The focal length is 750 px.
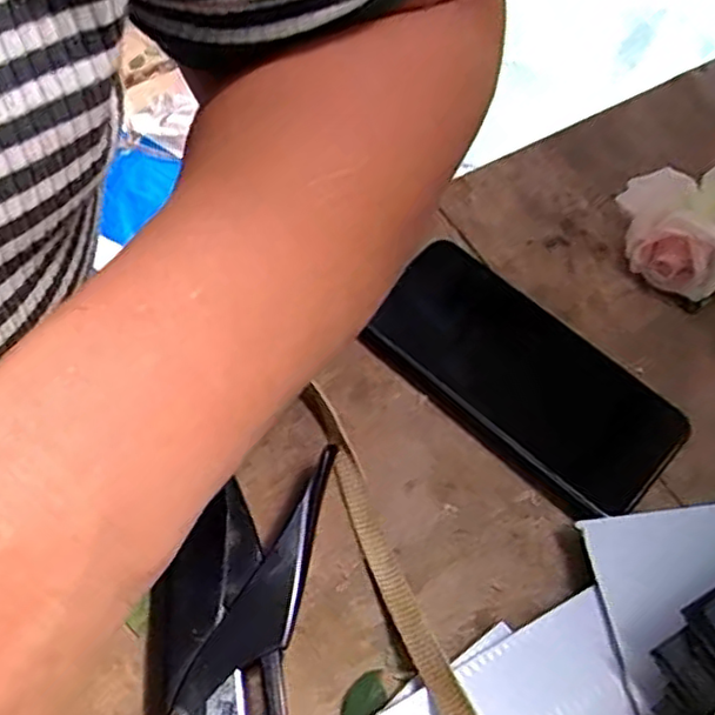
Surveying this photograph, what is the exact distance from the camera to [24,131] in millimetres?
141

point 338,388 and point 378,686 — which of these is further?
point 338,388

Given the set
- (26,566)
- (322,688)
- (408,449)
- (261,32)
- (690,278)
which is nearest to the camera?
(26,566)

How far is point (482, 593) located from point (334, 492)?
3.12 inches

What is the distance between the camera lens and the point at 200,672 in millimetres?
271

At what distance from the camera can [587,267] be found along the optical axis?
0.420 metres

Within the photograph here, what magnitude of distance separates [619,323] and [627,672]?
18.1 cm

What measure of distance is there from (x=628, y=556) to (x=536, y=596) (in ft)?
0.171

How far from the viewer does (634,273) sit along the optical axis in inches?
16.41

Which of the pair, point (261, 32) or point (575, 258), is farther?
point (575, 258)

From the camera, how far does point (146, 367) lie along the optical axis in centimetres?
13.8

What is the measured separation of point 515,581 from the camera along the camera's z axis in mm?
331

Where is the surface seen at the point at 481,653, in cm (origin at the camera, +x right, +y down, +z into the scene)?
(5.2, 12.3, 30.5)

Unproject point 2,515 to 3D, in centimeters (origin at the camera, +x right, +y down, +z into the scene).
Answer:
(-5.8, 2.6, 11.6)

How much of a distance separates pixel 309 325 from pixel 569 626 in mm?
207

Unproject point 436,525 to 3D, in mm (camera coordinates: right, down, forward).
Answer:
(36, 77, 336)

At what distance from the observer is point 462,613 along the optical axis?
31.8cm

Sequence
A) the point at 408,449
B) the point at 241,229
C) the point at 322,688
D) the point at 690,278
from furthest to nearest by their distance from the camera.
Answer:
the point at 690,278 > the point at 408,449 > the point at 322,688 > the point at 241,229

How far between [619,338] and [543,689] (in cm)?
18.7

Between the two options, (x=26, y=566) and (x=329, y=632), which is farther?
(x=329, y=632)

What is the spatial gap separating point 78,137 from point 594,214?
34.4 cm

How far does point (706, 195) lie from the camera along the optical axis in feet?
1.331

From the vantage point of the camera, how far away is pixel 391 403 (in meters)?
0.367
